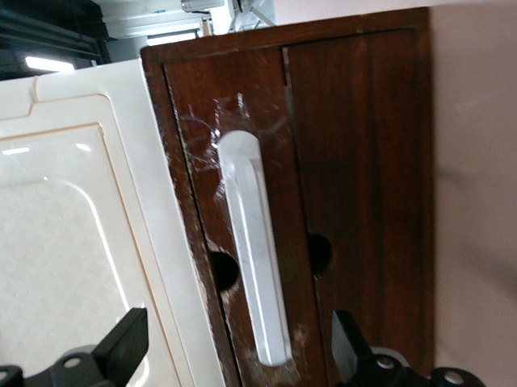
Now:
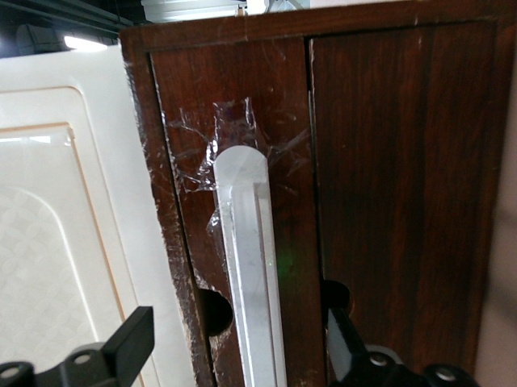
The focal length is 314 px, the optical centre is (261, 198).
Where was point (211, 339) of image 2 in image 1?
[222, 293]
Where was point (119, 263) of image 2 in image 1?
[142, 236]
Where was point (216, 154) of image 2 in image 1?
[219, 139]
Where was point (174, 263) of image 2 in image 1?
[190, 230]
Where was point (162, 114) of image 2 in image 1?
[175, 110]
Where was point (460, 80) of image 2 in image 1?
[395, 71]
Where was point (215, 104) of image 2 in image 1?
[215, 100]
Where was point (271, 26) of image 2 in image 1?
[254, 39]
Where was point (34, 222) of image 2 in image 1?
[71, 207]
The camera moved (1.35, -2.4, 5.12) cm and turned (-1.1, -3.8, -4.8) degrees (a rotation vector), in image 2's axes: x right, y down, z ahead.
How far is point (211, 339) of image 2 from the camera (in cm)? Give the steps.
Match in image 1: (222, 293)
Lens distortion: small
Corrected for the turn = (222, 293) rotated by (1.1, 3.8, 4.8) degrees = (236, 283)
Parallax in y = 283 - 339 = -56 px
Pixels from centre = 283 - 198 = 85 px
Depth = (focal length * move down - pixels from centre * move ahead) / parallax = (314 * (-2.4) - 85 * 5.12) / (-56) = (-753.6 - 435.2) / (-56) = -1188.8 / (-56) = 21.2 cm
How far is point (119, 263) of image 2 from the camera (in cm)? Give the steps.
Match in image 1: (142, 236)
Lens distortion: small
Corrected for the turn = (142, 236) rotated by (1.1, 3.8, 4.8) degrees = (163, 220)
Parallax in x = 163 - 119 = 44 px
Pixels from centre = 163 - 261 = -98 px
Depth = (focal length * move right - pixels from centre * move ahead) / parallax = (314 * 1.35 - (-98) * 5.12) / 44 = (423.9 - (-501.76)) / 44 = 925.66 / 44 = 21.0 cm
